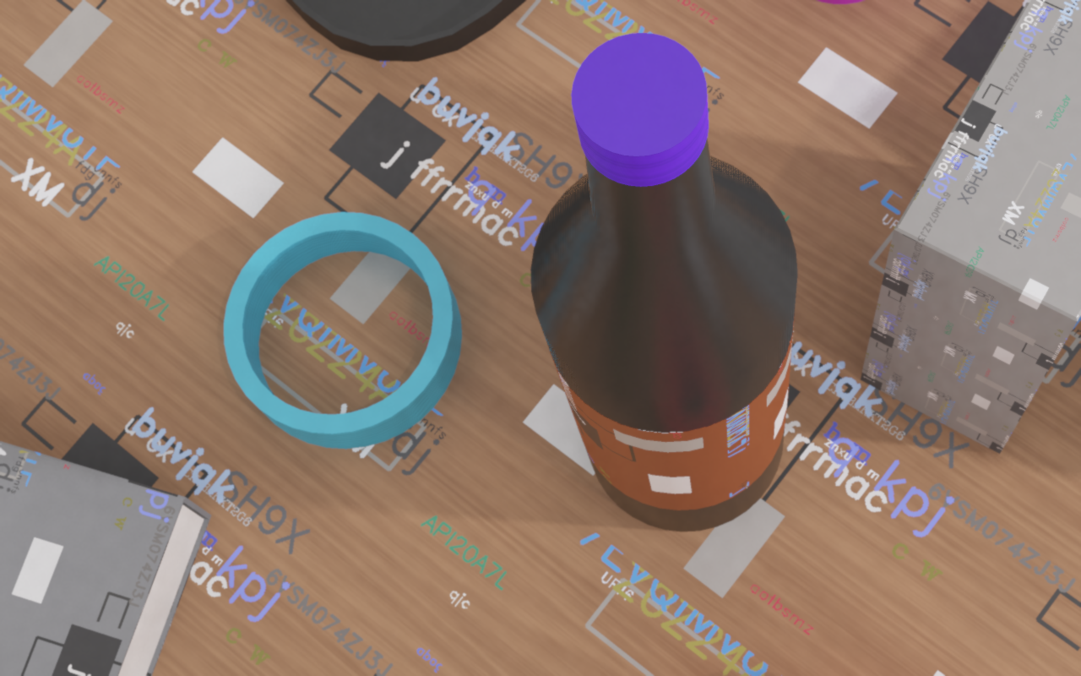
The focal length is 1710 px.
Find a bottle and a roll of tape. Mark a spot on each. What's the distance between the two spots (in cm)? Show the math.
Bottle: at (666, 296), depth ≈ 44.3 cm
Roll of tape: at (293, 258), depth ≈ 69.0 cm
Gap across the image ≈ 13.4 cm
Depth gap = 69.0 − 44.3 = 24.7 cm
Straight-line distance = √(gap across the image² + depth gap²) = √(13.4² + 24.7²) = 28.1 cm
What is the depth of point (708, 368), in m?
0.467
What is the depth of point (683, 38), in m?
0.714
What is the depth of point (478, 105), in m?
0.715
